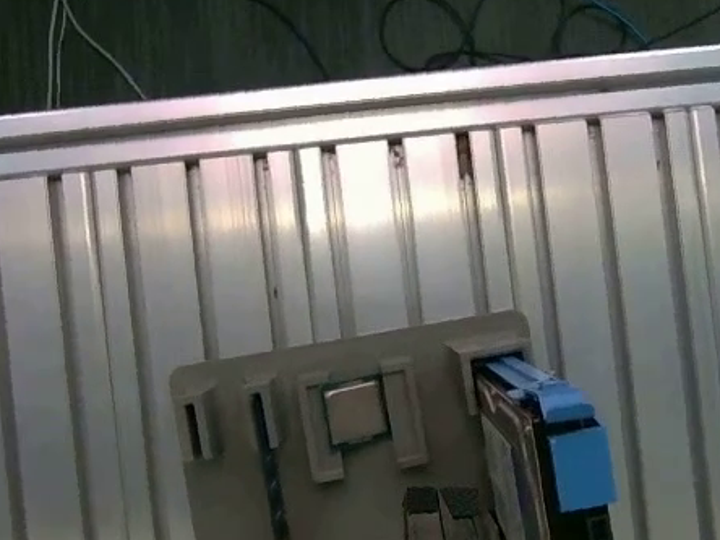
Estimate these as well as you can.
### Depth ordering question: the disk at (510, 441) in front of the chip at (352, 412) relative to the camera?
Yes

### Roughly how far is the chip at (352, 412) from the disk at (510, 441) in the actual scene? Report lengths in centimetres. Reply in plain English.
The direct distance between the chip at (352, 412) and the disk at (510, 441) works out to 12.0 centimetres.

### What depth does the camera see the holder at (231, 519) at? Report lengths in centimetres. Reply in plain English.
The holder at (231, 519) lies at roughly 36.7 centimetres from the camera.

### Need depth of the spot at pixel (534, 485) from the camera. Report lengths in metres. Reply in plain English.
Along the camera's viewing axis, the spot at pixel (534, 485) is 0.225 metres out.

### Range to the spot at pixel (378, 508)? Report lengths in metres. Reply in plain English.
In camera coordinates, the spot at pixel (378, 508) has a depth of 0.365 metres.

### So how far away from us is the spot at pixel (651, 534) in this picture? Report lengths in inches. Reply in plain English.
The estimated depth of the spot at pixel (651, 534) from the camera is 14.6 inches.

